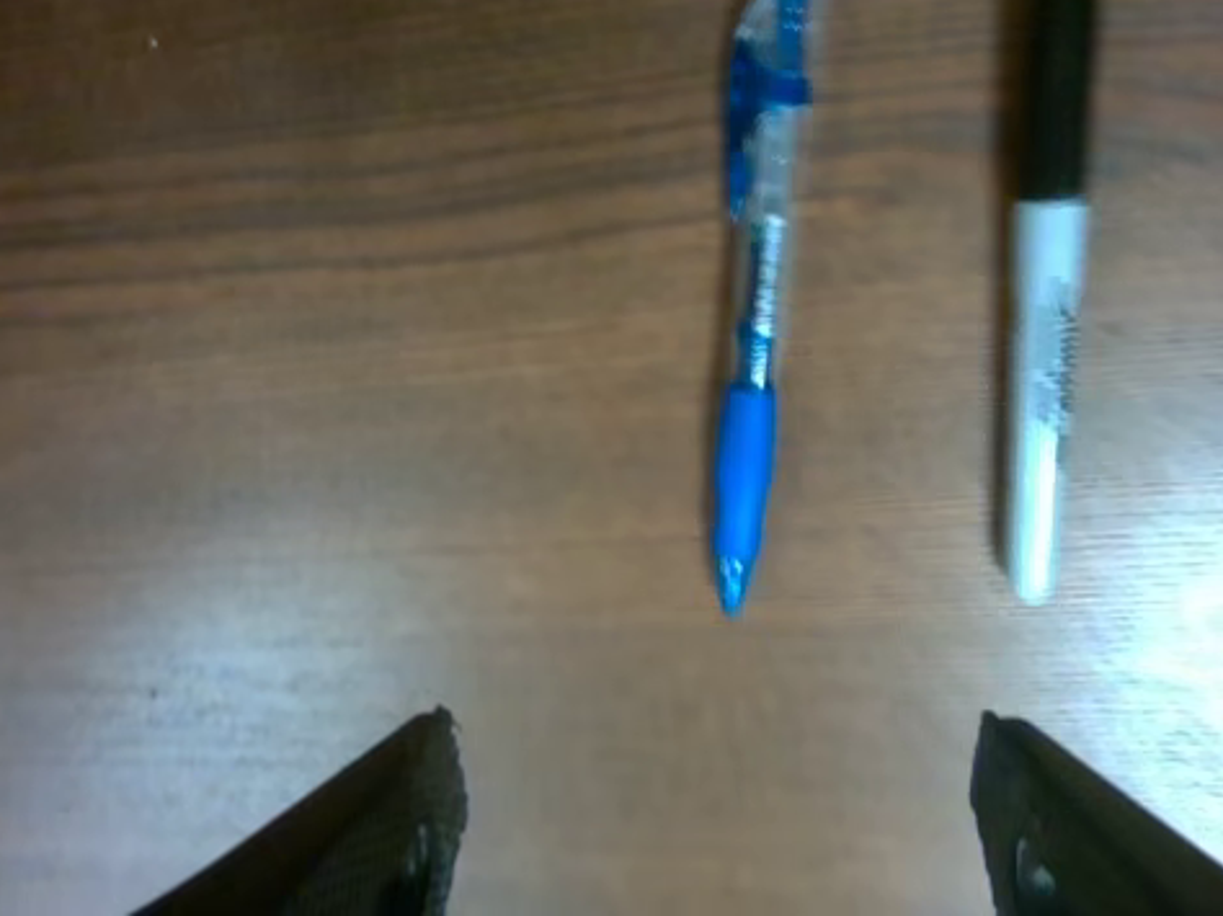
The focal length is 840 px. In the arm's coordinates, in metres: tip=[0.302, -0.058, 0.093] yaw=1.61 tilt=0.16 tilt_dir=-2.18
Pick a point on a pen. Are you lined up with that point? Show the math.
Pen: pixel (1025, 540)
Going straight down, the gripper lands at: (781, 460)
Offset right in the image ~ 0.055 m
Offset up in the image ~ -0.016 m
Image right, in the arm's axes = (cos(yaw), sin(yaw)) = (cos(1.61), sin(1.61)) = (-0.039, 0.999)
Image up, in the arm's axes = (-sin(yaw), cos(yaw)) = (-0.999, -0.039)
Move = offset right * image right + offset up * image up = 0.055 * (-0.039, 0.999) + (-0.016) * (-0.999, -0.039) = (0.014, 0.056) m
Goal = tip + move = (0.302, -0.058) + (0.014, 0.056) = (0.316, -0.002) m
Distance to move = sqrt(0.014**2 + 0.056**2) = 0.058 m
Lined up (within 0.02 m)? 0.058 >= 0.02, so no
